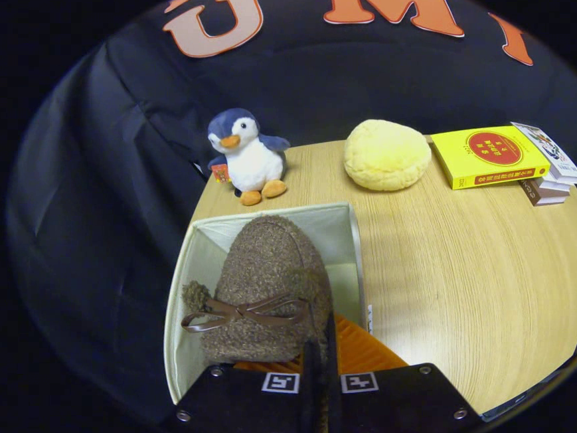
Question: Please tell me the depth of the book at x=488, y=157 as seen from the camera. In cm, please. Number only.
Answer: 29.5

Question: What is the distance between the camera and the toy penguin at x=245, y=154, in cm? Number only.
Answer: 41.1

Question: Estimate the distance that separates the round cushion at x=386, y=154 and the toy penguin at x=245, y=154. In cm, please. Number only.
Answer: 26.3

